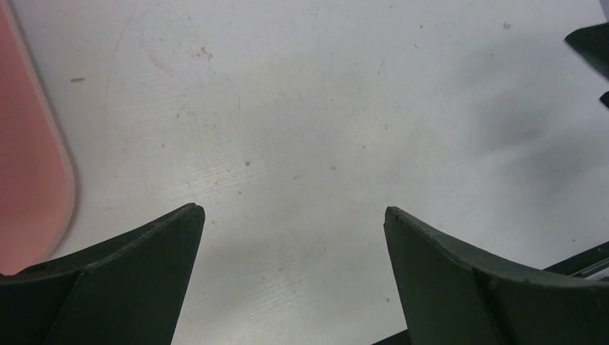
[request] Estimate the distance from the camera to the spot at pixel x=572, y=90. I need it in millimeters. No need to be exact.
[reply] 429
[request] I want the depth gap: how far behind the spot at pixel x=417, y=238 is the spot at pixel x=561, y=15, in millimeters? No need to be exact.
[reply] 337
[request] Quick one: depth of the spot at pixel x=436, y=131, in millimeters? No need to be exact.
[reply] 378
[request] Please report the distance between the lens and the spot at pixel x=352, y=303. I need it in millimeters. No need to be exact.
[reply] 331
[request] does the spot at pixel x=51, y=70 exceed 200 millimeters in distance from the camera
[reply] Yes
